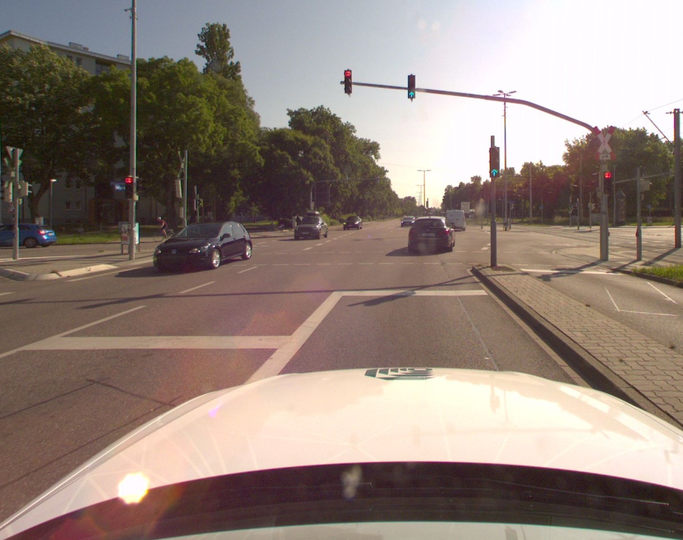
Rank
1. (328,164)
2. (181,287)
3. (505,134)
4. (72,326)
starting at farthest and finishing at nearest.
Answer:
(328,164) → (505,134) → (181,287) → (72,326)

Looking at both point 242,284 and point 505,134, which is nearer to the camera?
point 242,284

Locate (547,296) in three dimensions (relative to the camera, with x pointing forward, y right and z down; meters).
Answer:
(6.69, 3.47, 0.45)

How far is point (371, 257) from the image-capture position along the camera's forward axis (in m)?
14.8

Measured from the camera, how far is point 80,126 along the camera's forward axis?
45.7 m

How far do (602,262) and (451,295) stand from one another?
8.42 meters

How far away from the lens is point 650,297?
7052mm

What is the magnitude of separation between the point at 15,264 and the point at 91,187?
1911 inches

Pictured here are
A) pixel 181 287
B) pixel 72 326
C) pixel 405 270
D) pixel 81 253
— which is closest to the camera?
pixel 72 326

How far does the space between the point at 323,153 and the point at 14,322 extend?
43188mm

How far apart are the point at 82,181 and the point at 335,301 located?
52.5 m

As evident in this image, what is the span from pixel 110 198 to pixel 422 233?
57394 millimetres

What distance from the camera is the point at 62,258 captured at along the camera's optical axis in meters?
17.6

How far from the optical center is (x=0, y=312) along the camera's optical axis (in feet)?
26.2

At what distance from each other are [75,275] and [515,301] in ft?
39.9

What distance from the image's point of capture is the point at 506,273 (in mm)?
9407

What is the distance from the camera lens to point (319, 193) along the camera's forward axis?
5300cm

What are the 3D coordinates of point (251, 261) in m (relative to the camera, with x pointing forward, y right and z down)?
(14.98, -3.04, -0.35)

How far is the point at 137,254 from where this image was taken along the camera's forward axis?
18.3 metres

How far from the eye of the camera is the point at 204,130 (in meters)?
37.0

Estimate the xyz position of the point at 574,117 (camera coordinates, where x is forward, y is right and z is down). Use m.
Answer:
(13.29, 8.33, -5.32)

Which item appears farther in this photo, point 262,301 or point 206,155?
point 206,155

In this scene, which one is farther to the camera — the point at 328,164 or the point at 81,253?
the point at 328,164
